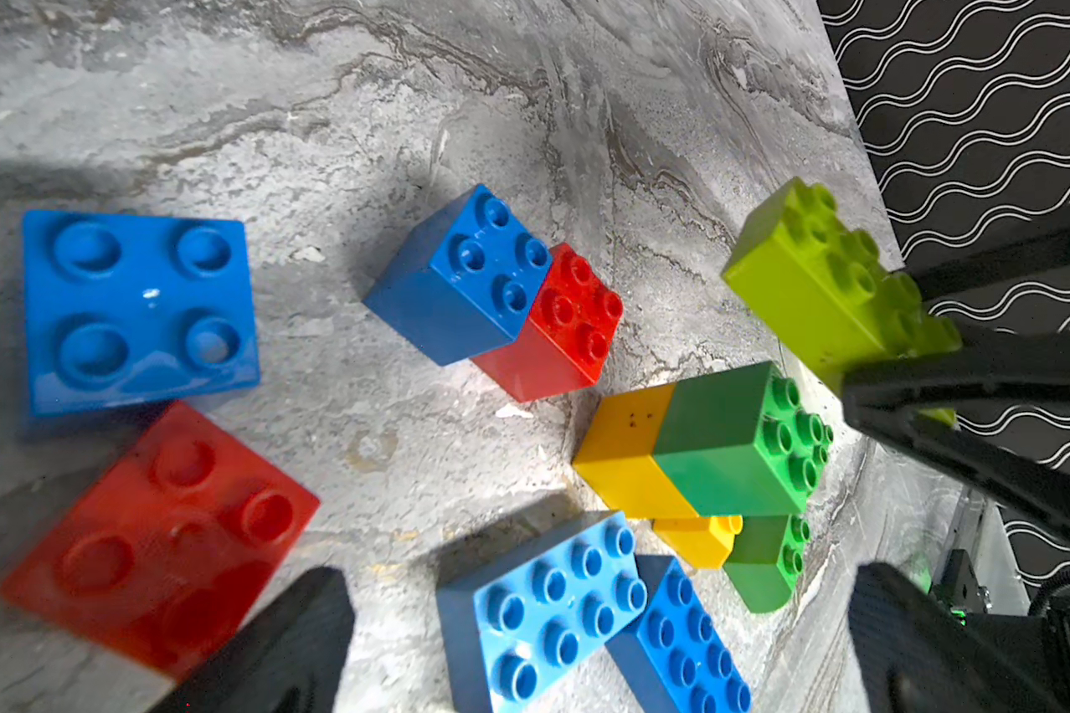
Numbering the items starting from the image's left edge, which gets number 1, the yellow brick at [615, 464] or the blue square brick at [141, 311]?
the blue square brick
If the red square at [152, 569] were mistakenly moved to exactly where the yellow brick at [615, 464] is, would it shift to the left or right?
right
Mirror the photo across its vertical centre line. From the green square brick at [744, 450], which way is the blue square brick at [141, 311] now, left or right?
right
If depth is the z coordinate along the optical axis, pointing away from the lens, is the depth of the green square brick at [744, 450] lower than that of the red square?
no
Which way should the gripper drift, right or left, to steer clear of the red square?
right
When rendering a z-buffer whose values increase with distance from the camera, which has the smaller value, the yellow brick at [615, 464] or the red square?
the red square
